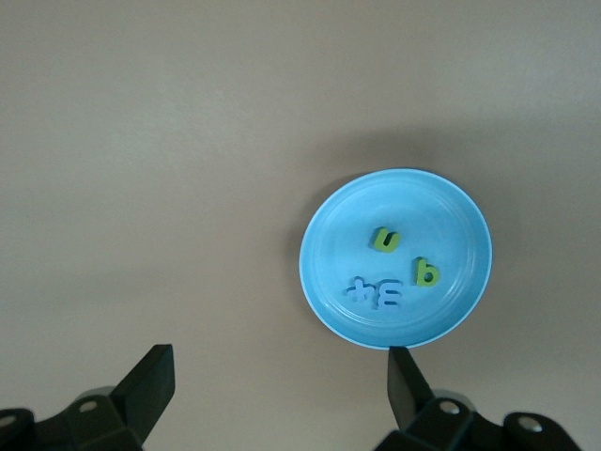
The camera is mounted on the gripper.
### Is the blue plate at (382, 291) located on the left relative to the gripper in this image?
No.

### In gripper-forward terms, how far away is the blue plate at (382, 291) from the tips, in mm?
About 234 mm along the axis.

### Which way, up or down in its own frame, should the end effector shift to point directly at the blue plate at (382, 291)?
Go down.

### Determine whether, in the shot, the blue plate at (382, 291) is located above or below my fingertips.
The blue plate at (382, 291) appears above the fingertips in the shot.

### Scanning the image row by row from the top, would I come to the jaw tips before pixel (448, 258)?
No.

